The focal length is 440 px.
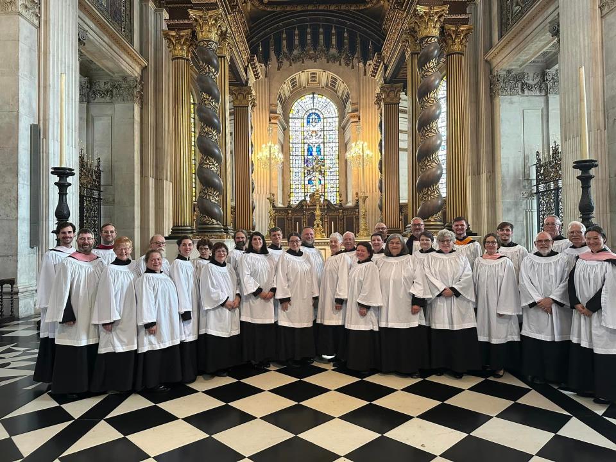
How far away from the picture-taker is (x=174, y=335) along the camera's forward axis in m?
4.54

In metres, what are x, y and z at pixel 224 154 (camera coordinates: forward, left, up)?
(12.05, 2.29, 2.10)

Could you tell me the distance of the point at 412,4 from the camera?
9.94m

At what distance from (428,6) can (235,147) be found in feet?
29.5

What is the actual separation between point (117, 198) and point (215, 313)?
9078mm

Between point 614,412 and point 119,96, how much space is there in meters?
13.4

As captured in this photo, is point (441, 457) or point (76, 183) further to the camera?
point (76, 183)

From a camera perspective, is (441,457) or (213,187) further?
(213,187)

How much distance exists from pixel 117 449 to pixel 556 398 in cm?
388

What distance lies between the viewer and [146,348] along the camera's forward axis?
14.3 feet

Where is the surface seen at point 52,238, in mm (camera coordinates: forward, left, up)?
(8328, 4833, -139)

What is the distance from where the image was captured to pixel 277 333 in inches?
212

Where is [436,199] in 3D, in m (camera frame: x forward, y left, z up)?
(8.62, -2.51, 0.61)

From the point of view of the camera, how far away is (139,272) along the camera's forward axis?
4684 mm

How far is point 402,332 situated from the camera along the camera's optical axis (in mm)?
4949

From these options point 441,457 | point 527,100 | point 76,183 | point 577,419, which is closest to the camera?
point 441,457

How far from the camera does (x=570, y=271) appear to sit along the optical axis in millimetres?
4445

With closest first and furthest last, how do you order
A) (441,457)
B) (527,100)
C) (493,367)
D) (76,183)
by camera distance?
(441,457) < (493,367) < (76,183) < (527,100)

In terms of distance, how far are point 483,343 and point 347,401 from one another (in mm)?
1849

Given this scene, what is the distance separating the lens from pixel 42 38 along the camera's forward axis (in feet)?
27.5

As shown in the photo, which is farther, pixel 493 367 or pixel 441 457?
pixel 493 367

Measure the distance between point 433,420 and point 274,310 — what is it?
234 cm

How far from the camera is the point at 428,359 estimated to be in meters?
4.97
